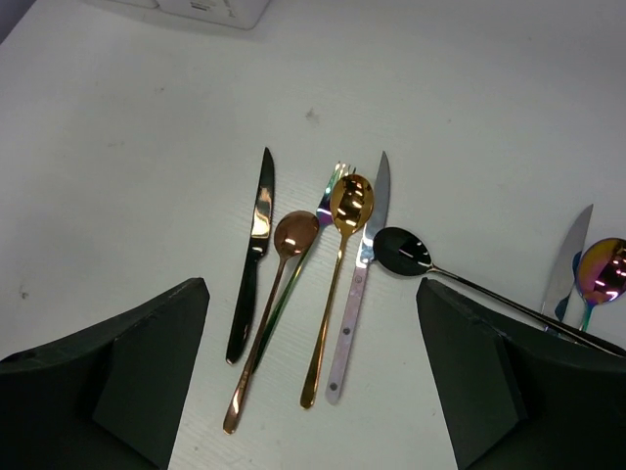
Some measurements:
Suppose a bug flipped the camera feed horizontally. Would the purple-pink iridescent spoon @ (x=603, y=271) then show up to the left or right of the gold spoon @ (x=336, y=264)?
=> Left
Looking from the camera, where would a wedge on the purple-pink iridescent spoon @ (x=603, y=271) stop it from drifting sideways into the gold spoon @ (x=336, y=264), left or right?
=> Left
